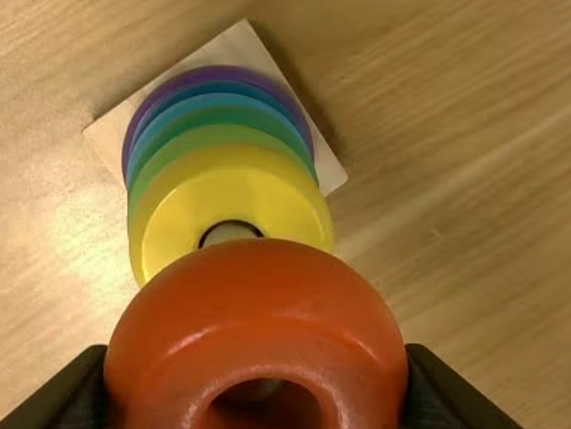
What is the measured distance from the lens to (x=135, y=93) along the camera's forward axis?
0.237 m

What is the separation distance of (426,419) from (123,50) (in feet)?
0.697

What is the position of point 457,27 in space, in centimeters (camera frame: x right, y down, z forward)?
(7.8, -8.5, 26.7)

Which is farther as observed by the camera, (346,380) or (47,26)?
(47,26)

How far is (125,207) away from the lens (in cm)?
27.1

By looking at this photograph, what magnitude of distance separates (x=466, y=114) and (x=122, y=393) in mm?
242

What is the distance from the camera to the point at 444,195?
0.955ft

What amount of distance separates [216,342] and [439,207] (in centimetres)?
23.8

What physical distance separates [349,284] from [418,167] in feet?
0.709

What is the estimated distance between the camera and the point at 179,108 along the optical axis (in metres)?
0.187

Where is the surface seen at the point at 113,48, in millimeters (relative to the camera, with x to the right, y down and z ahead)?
(-75, -72, 248)

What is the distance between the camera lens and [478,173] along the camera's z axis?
0.952 ft

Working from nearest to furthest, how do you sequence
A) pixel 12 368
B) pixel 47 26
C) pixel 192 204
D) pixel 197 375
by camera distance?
pixel 197 375
pixel 192 204
pixel 47 26
pixel 12 368

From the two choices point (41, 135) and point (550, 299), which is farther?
point (550, 299)

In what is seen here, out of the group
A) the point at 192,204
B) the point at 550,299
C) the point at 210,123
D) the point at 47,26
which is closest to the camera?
the point at 192,204

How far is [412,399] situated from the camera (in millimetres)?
87

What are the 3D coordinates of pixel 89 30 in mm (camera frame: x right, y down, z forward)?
(-85, -79, 244)

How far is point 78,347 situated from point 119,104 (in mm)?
123

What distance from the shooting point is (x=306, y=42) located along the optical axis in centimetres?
25.9

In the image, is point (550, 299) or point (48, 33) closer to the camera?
point (48, 33)

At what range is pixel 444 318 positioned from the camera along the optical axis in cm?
31.2

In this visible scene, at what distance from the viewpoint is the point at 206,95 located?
0.640 feet

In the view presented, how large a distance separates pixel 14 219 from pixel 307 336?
23.2 centimetres
